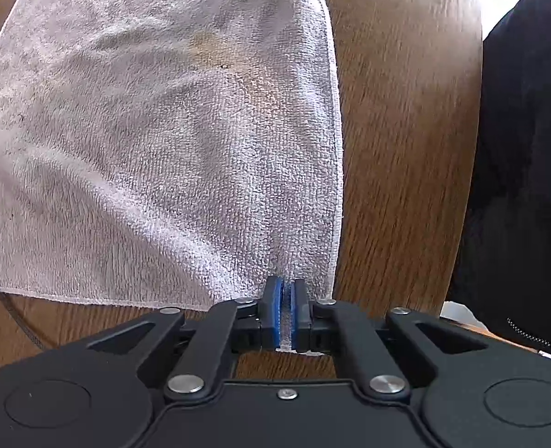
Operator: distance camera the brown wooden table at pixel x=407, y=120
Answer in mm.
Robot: 169 millimetres
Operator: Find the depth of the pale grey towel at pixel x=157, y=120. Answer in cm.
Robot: 16.9 centimetres
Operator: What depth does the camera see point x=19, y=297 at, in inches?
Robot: 6.3 inches
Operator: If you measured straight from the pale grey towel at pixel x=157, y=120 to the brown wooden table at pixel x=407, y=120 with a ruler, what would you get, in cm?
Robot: 13.4 centimetres
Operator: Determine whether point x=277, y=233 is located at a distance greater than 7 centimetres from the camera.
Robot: yes
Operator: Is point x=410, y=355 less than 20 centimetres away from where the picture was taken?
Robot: yes
